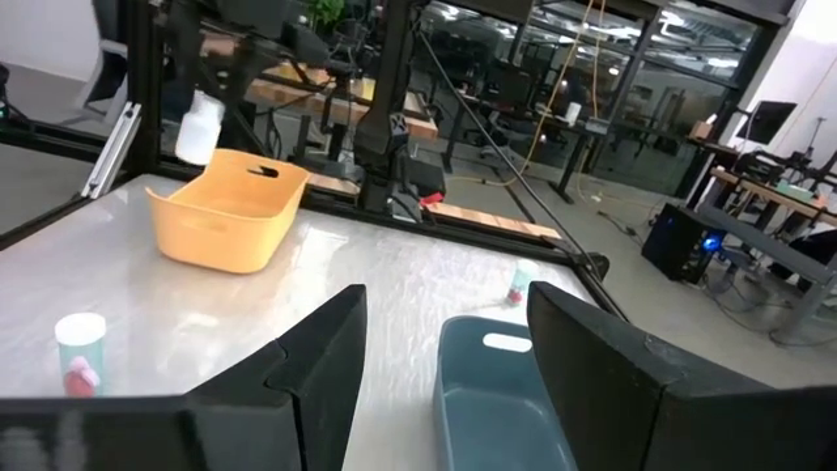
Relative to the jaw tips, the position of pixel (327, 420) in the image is lower.
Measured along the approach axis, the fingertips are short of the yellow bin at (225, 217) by 0.32m.
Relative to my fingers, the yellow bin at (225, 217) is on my left.
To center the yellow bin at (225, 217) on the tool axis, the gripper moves 0.21m to the left and 0.08m down.
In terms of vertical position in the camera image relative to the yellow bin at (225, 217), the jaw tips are further down.
